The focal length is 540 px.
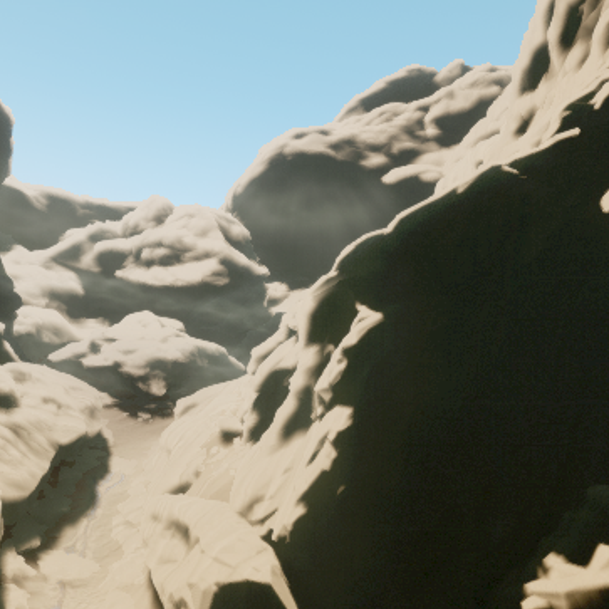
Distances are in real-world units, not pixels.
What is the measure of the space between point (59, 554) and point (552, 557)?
2186cm

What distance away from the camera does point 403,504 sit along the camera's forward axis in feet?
52.4

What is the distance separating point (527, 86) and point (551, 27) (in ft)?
11.4

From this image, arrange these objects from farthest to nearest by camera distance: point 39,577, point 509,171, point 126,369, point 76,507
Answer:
point 126,369, point 76,507, point 39,577, point 509,171

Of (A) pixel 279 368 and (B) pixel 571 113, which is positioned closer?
(B) pixel 571 113

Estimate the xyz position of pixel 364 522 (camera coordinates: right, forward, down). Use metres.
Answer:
(1.85, 16.75, 6.99)

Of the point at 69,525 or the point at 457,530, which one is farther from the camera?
the point at 69,525

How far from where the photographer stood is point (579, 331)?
17.6 m

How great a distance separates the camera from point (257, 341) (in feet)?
249

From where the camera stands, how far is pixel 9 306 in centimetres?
5375

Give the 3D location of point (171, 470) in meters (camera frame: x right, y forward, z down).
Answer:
(-7.28, 27.69, 9.12)

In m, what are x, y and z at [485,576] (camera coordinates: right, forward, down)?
(4.73, 14.26, 7.28)

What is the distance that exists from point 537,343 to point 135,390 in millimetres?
38521

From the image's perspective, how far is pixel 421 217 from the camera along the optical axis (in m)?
19.2

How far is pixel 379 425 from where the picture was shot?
17.1 meters

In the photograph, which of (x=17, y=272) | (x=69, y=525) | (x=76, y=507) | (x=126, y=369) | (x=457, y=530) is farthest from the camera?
(x=17, y=272)

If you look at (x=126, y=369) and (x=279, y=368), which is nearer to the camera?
(x=279, y=368)

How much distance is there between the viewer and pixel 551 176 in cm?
2091

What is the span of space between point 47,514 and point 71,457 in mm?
5511

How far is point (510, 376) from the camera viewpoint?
1694 cm

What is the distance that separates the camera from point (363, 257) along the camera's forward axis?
799 inches

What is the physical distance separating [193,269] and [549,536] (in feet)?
210

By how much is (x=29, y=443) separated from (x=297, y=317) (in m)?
16.8
